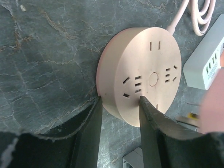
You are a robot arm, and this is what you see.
Robot self-check: advance 48 millimeters in gripper direction; still short of the white USB strip at 209,58? Answer: Yes.
Can you confirm the white USB strip at 209,58 lies to the right of the end effector? Answer: Yes.
